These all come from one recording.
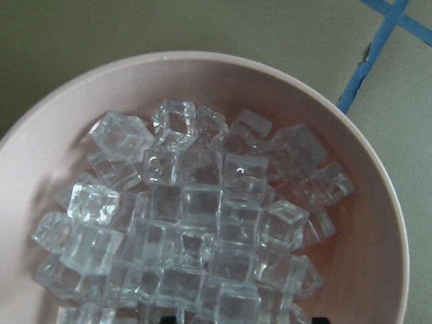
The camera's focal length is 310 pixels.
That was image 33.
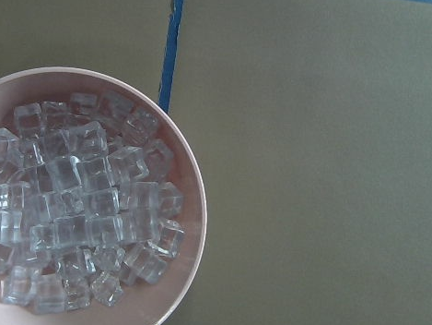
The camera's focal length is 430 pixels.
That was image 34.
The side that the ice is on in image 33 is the left.
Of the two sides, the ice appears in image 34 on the left.
